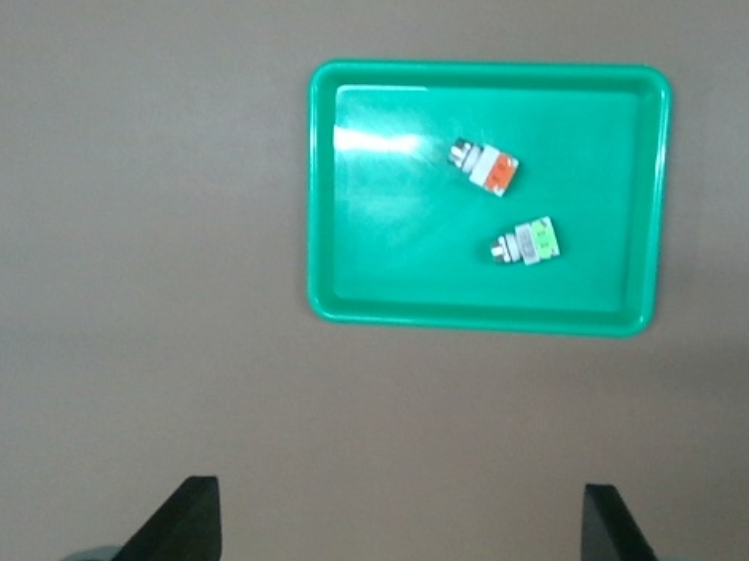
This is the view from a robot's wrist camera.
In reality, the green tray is 337 millimeters wide.
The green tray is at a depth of 623 millimeters.
